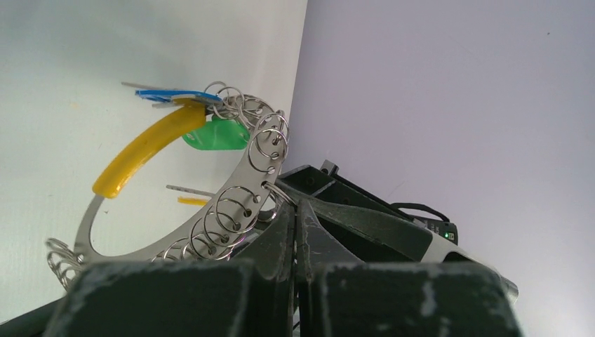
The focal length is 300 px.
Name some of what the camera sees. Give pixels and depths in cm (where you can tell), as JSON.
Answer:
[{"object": "blue tag", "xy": [175, 94]}, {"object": "green tag", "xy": [215, 136], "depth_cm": 18.2}, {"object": "yellow strip", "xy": [144, 151], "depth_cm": 16.9}]

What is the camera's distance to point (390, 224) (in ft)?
0.64

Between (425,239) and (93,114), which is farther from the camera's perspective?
(93,114)

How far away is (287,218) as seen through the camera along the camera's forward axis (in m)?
0.11

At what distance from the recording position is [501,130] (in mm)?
697

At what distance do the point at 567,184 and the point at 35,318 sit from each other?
2.989 ft

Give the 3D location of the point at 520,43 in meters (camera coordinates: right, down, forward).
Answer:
(0.503, -0.289, 0.682)

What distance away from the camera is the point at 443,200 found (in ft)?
2.41

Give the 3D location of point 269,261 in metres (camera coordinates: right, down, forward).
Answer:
(-0.008, 0.023, 0.076)

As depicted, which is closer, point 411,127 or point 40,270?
point 40,270

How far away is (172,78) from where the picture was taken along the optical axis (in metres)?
0.34

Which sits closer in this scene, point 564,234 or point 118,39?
point 118,39

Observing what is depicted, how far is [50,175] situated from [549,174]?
2.859ft

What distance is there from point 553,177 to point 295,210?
0.78 m

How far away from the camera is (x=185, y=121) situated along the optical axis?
0.570 feet

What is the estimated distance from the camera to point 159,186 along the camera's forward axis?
0.35m

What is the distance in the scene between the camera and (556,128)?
0.67m

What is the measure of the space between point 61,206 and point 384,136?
674 millimetres
